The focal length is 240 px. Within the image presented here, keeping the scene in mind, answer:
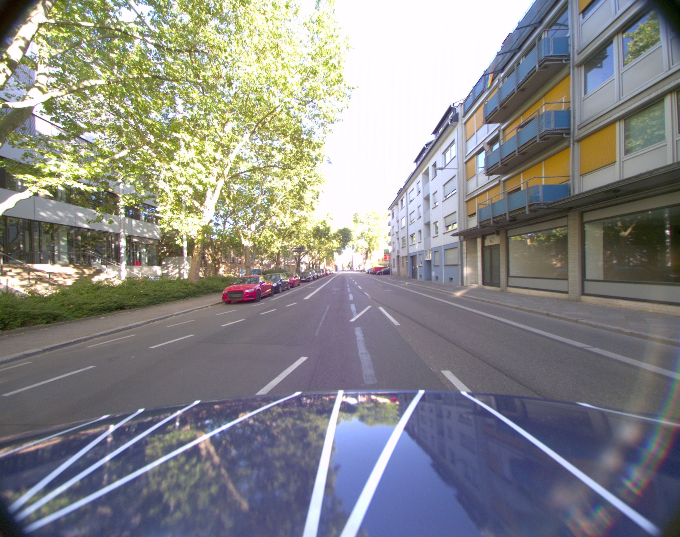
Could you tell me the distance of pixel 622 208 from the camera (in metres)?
7.49

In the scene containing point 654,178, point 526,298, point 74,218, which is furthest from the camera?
point 74,218

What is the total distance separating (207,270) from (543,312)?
4529 centimetres

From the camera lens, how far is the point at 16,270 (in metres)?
12.5

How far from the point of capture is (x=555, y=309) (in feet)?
27.5

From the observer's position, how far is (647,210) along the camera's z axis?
6910 mm

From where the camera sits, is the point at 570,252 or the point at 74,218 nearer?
the point at 570,252

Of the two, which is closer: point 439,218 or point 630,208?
point 630,208

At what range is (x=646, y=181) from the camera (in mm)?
6074

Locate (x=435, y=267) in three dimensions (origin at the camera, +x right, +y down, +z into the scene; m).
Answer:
(9.04, -0.40, 22.90)

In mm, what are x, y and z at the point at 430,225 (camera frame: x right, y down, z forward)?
(9686, -4975, 25961)

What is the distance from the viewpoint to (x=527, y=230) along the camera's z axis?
1143cm

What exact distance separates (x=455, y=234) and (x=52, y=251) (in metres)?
27.6

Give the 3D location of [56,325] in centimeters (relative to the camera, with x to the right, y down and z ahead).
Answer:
(-865, 165, 726)

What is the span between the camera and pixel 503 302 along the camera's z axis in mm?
10492

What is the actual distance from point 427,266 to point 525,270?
13331 millimetres

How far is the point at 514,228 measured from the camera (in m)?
12.1

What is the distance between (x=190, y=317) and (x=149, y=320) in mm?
1281

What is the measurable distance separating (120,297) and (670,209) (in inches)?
738

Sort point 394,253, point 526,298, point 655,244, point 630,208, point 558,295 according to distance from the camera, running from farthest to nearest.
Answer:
point 394,253, point 655,244, point 526,298, point 558,295, point 630,208

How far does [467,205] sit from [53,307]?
825 inches

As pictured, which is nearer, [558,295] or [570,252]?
[570,252]

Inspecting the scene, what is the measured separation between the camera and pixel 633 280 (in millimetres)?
12719
